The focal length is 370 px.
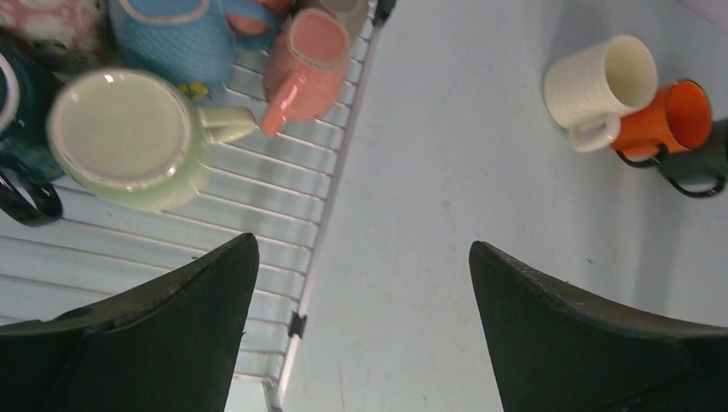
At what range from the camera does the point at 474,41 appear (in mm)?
463

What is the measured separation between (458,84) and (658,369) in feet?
1.45

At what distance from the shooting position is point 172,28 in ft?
0.73

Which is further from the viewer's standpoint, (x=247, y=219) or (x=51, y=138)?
(x=247, y=219)

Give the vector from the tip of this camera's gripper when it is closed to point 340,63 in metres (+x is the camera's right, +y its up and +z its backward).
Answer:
(-0.017, 0.123, -0.120)

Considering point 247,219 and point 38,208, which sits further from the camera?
point 247,219

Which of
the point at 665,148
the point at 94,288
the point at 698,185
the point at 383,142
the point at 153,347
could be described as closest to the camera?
the point at 153,347

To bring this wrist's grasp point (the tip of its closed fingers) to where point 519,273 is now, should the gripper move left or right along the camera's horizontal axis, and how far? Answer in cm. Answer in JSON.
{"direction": "right", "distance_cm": 4.4}

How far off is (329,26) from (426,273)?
277mm

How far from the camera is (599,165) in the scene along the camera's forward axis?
52.0cm

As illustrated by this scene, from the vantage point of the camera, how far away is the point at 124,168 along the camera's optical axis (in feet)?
0.71

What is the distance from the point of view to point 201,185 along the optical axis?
0.30m

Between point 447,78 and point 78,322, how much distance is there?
0.45 metres

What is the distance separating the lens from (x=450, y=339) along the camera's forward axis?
0.43 metres

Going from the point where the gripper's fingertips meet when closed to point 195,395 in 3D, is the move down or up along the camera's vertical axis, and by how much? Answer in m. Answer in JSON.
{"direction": "down", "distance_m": 0.034}

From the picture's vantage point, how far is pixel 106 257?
32.2 centimetres

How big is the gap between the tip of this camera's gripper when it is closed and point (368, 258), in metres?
0.26

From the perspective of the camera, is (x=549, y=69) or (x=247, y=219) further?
(x=549, y=69)

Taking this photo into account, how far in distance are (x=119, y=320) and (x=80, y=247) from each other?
1.028 feet

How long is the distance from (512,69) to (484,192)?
0.17m

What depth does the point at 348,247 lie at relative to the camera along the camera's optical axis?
1.296 ft

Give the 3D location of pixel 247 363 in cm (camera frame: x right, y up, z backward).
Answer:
(-11.5, -15.1, -35.6)

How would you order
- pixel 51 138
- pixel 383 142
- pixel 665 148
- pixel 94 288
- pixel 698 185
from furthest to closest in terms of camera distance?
pixel 698 185 > pixel 665 148 > pixel 383 142 > pixel 94 288 > pixel 51 138

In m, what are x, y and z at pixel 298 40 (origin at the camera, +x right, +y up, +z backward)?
(-0.047, 0.116, -0.256)

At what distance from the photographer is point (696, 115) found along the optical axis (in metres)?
0.48

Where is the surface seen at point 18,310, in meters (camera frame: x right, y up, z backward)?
(-0.285, -0.084, -0.300)

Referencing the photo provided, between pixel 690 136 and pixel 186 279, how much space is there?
0.61 meters
